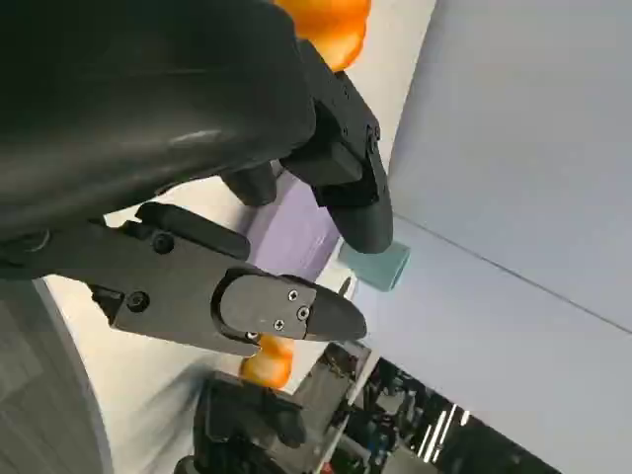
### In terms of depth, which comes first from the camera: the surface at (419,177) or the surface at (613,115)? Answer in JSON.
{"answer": "surface at (613,115)"}

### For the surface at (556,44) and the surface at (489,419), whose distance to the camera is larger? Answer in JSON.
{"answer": "surface at (489,419)"}

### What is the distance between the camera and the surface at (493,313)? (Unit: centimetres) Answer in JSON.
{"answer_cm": 67}

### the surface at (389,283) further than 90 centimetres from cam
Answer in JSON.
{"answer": false}

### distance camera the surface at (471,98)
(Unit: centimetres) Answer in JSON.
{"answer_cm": 54}

